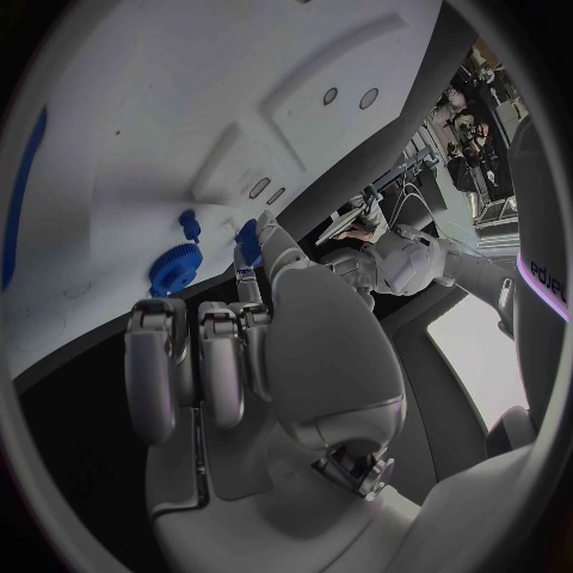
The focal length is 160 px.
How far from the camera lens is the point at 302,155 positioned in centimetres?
13.4

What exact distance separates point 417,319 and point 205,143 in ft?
9.943

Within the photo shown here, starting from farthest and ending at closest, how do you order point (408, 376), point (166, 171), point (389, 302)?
1. point (389, 302)
2. point (408, 376)
3. point (166, 171)

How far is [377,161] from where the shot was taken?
0.297 metres

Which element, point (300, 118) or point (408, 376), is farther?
point (408, 376)

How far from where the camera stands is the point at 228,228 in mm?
183

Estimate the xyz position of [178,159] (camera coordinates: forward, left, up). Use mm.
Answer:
(68, 57, 56)

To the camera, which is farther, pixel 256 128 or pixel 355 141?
pixel 355 141

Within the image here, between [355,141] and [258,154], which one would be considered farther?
[355,141]

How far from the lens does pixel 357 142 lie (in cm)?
16.5

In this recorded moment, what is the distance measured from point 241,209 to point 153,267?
104mm

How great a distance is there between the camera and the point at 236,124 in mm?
74

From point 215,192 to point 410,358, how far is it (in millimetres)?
2437

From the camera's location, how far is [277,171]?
0.437 ft

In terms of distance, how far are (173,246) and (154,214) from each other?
1.99 inches

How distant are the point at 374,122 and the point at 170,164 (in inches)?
8.27

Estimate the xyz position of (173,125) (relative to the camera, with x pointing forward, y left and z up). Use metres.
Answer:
(0.051, 0.051, 0.060)

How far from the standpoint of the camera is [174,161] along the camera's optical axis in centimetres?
6.7

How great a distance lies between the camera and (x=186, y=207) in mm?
105

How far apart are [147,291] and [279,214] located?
0.213 m

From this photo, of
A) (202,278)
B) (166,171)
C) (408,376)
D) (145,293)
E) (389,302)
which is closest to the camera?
(166,171)

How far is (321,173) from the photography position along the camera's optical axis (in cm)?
20.0

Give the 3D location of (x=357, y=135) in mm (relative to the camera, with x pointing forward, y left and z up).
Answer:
(148, -90, 144)
